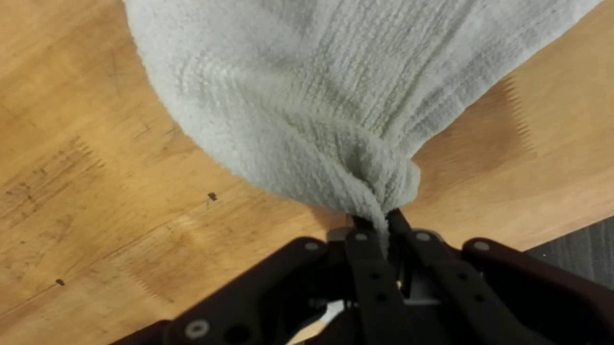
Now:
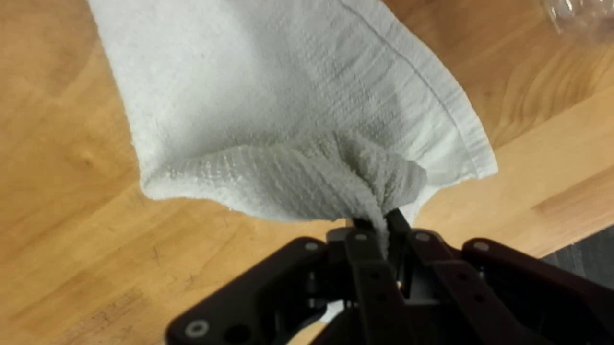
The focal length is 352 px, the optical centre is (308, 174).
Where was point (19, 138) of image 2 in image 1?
out of view
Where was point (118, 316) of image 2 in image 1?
[50, 194]
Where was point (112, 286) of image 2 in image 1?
[38, 131]
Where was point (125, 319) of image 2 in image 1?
[61, 203]
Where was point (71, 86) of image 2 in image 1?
out of view
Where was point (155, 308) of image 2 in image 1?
[110, 187]
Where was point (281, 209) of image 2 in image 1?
moved
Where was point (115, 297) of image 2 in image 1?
[44, 155]
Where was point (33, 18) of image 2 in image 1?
out of view
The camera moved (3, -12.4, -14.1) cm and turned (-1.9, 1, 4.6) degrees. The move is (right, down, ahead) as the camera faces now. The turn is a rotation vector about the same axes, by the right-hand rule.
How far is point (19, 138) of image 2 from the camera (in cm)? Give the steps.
Match in image 1: out of view, so can't triangulate
Depth ≈ 25.5 cm
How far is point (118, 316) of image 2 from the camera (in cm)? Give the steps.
Match in image 1: (50, 194)
Lens distortion: small
With the camera's turn undone = (50, 194) rotated by (1.9, -1, -4.6) degrees = (43, 204)
Disparity in y = 204 − 316 = -112 px
Pixels from centre = 204 − 174 = 30 px
Depth = (focal length × move down − pixels from centre × move ahead) / disparity = (352 × (-12.4) − 30 × (-14.1)) / (-112) = (-4364.8 − (-423)) / (-112) = -3941.8 / (-112) = 35.2 cm
